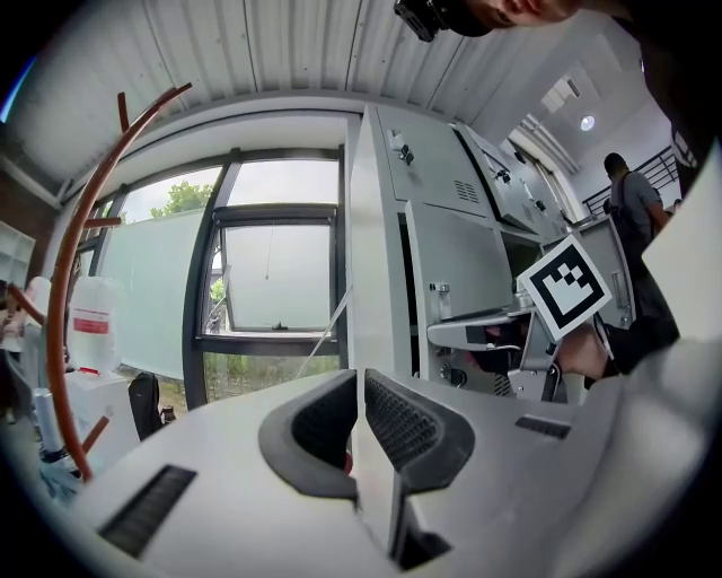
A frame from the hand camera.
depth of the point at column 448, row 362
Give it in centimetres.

22.8cm

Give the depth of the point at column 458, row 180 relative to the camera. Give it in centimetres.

36.8cm

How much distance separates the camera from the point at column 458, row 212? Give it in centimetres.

33.7cm

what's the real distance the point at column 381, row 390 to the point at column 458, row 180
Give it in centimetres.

50.2cm

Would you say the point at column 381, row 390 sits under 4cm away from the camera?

no

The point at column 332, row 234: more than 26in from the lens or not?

yes

